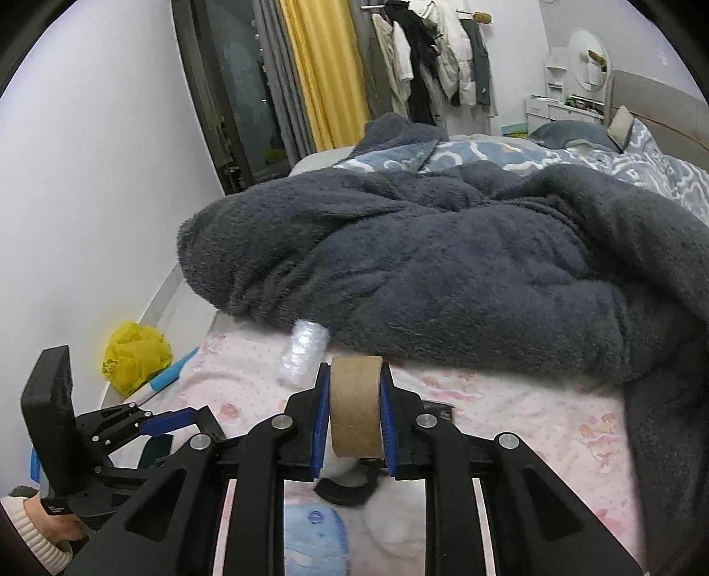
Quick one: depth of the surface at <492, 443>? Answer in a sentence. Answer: The depth is 66 millimeters.
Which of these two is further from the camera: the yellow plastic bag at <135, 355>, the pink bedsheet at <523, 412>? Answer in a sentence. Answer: The yellow plastic bag is the farther one.
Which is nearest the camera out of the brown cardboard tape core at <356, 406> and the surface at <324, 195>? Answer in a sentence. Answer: The brown cardboard tape core at <356, 406> is the nearer one.
